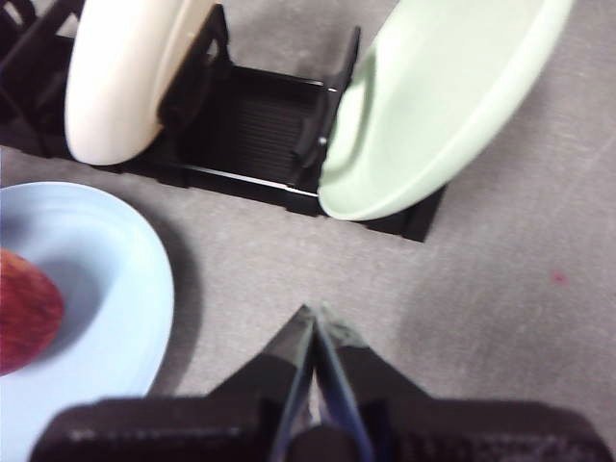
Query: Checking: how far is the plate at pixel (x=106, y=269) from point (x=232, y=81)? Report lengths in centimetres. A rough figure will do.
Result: 18 cm
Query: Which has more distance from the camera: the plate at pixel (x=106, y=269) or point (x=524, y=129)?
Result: Point (x=524, y=129)
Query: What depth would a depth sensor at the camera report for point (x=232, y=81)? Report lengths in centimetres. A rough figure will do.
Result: 36 cm
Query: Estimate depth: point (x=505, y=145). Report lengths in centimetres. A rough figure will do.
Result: 34 cm
